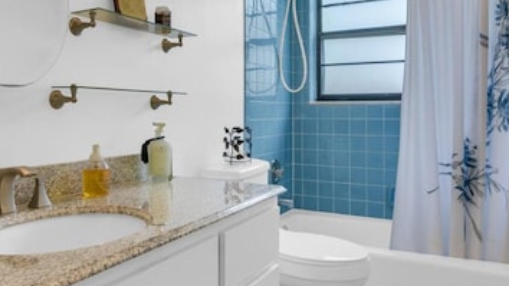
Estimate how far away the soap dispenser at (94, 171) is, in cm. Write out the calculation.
Endpoints: (96, 144), (96, 198)
Physical size ~ 17.8 cm
Size in pixels = 198 - 144 = 54 px
Focal length ~ 450 px
Distance from the camera = focal length * physical size / size in pixels = 450 * 17.8 / 54 = 148.3 cm
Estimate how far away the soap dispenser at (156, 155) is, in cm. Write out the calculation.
Endpoints: (155, 122), (156, 182)
Physical size ~ 23.7 cm
Size in pixels = sqrt((156 - 155)**2 + (182 - 122)**2) = 60 px
Distance from the camera = focal length * physical size / size in pixels = 450 * 23.7 / 60 = 177.8 cm
